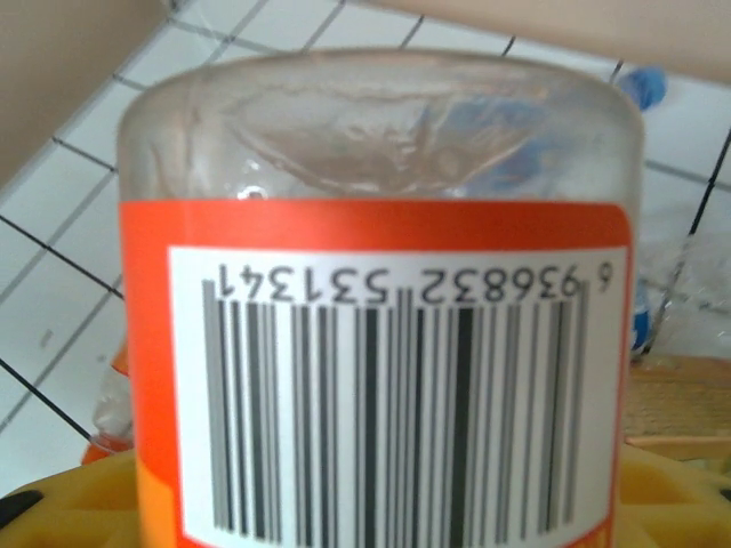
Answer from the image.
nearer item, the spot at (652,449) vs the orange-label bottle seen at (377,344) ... the orange-label bottle seen at (377,344)
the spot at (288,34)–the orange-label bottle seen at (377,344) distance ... 536 millimetres
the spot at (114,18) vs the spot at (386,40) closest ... the spot at (386,40)
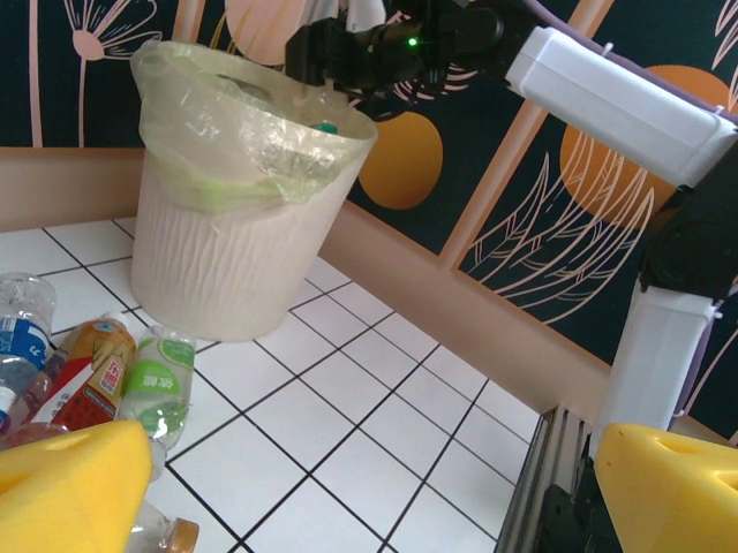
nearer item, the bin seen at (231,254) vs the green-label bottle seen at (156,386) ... the green-label bottle
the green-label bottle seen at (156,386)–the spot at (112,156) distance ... 414 millimetres
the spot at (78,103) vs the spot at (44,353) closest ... the spot at (44,353)
